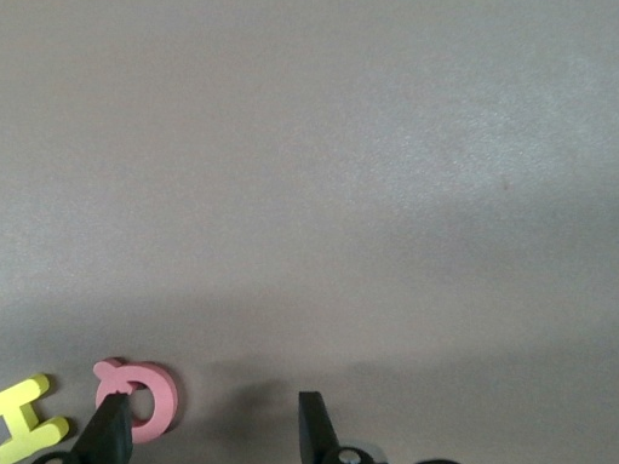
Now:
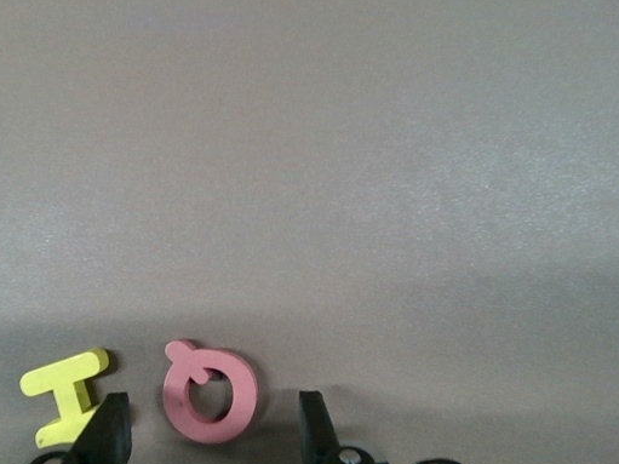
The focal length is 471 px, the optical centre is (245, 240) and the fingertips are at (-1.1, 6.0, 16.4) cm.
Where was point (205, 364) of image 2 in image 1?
[129, 378]
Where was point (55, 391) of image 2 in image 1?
[4, 416]
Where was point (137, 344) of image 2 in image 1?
[72, 366]
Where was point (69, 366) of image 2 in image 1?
[15, 392]
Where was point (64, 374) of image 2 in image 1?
[11, 400]
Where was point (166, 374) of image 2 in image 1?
[97, 390]
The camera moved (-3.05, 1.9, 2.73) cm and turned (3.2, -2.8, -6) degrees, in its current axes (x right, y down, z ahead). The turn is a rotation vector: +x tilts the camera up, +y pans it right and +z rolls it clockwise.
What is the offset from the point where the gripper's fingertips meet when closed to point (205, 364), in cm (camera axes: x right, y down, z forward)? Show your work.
Same point in image 1: (129, 378)
Lens distortion: small
Without the rotation = (129, 378) rotated by (-3.2, 2.8, 6) degrees = (136, 393)
Disparity in x = 136 - 205 = -69 px
Pixels from centre = 136 - 245 = -109 px
Depth = (focal length * move right - pixels from centre * move ahead) / disparity = (471 * (-3.05) - (-109) * 2.73) / (-69) = (-1436.55 - (-297.57)) / (-69) = -1138.98 / (-69) = 16.5 cm
Right of the camera = (x - centre x) * depth / focal length = (205 - 245) * 16.5 / 471 = -1.4 cm
Down from the camera = (y - centre y) * depth / focal length = (364 - 240) * 16.5 / 471 = 4.3 cm
Offset = (right, down, depth) - fingertips = (-1.4, 4.3, 16.5) - (-1.1, 6.0, 16.4) = (-0.3, -1.7, 0.1) cm
Is that point where the fingertips would close? maybe
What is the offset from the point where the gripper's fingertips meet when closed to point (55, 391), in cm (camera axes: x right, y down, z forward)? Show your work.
Same point in image 1: (4, 416)
Lens distortion: small
Without the rotation = (4, 416) rotated by (-3.2, 2.8, 6) degrees = (9, 417)
Disparity in x = 9 - 55 = -46 px
Pixels from centre = 9 - 245 = -236 px
Depth = (focal length * move right - pixels from centre * move ahead) / disparity = (471 * (-3.05) - (-236) * 2.73) / (-46) = (-1436.55 - (-644.28)) / (-46) = -792.27 / (-46) = 17.2 cm
Right of the camera = (x - centre x) * depth / focal length = (55 - 245) * 17.2 / 471 = -6.9 cm
Down from the camera = (y - centre y) * depth / focal length = (391 - 240) * 17.2 / 471 = 5.5 cm
Offset = (right, down, depth) - fingertips = (-6.9, 5.5, 17.2) - (-1.1, 6.0, 16.4) = (-5.8, -0.5, 0.8) cm
Is that point where the fingertips would close? no
